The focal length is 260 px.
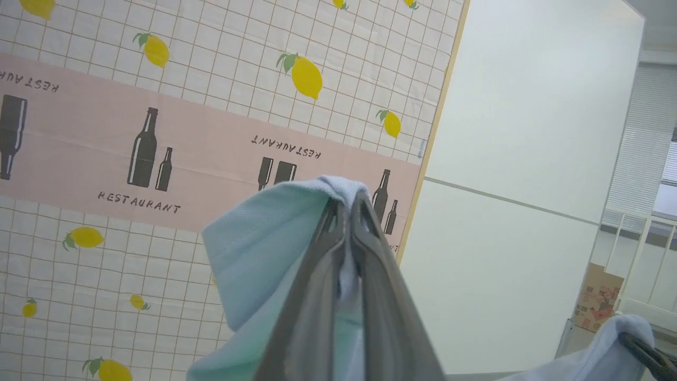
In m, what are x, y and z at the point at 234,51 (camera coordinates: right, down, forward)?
(-0.246, -0.309, 0.610)

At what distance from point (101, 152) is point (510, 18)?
3.814ft

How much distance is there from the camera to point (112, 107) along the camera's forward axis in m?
0.58

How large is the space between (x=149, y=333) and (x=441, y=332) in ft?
3.25

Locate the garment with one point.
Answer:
(264, 248)

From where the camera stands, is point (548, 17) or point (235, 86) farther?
point (548, 17)

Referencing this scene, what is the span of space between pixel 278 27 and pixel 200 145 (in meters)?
0.34

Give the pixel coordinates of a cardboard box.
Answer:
(597, 298)

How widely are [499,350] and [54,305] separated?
1545 millimetres

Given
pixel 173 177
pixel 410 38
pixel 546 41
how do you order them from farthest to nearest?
pixel 546 41, pixel 410 38, pixel 173 177

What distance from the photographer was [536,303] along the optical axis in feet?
3.23

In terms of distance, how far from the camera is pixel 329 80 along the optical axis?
66.1 cm

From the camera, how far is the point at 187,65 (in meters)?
0.59

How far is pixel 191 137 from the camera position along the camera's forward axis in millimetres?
614

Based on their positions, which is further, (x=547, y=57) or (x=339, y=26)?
(x=547, y=57)

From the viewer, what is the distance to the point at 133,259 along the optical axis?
62.0cm

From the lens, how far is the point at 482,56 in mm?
741

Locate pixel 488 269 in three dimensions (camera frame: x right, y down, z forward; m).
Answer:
(0.597, 0.348, 1.005)

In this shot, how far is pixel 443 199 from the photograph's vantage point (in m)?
0.87
